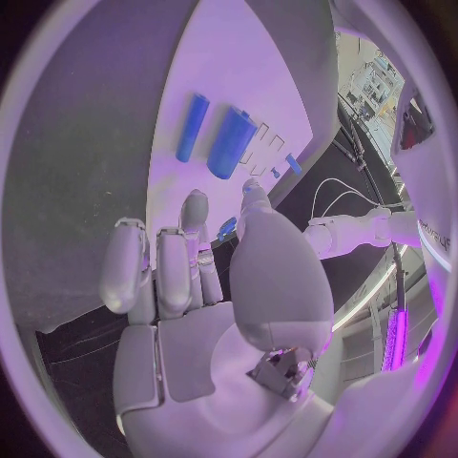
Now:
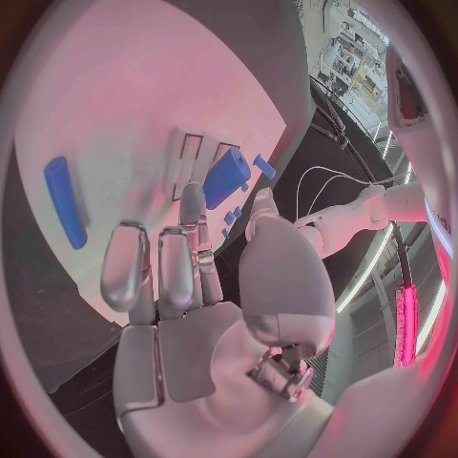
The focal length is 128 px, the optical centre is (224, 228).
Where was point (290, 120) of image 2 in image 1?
[317, 132]
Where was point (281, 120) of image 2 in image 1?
[309, 130]
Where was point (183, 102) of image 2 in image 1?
[264, 103]
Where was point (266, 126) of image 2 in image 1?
[300, 132]
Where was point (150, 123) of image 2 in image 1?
[247, 108]
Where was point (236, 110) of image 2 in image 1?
[286, 116]
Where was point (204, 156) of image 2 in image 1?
[265, 140]
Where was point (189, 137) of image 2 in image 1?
[261, 125]
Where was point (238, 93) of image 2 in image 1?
[289, 106]
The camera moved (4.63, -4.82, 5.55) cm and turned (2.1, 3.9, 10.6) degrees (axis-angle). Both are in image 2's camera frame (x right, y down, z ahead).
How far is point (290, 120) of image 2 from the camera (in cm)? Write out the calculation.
Same point in image 1: (317, 132)
Lens distortion: too large to triangulate
Depth by eye ≈ 25.0 cm
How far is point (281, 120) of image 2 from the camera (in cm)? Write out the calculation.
Same point in image 1: (309, 130)
Lens distortion: too large to triangulate
Depth by eye ≈ 20.9 cm
